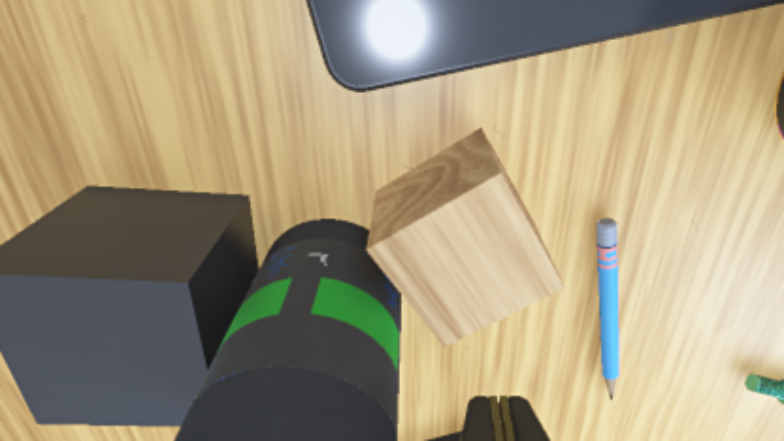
* **the cube located at <460, 242> left-right relation to gripper:** left
* **the bolt offset from gripper (L/R) (cm; count right as positive):** +13.4
* **the block located at <117, 302> left/right from fingers (cm; use signs: + is right):** -9.7
* **the pen side relative to gripper (left/right):** right
* **end effector to the cube located at <460, 242> axial (cm):** 1.8
* **fingertips to the bolt along approach axis (cm):** 5.4
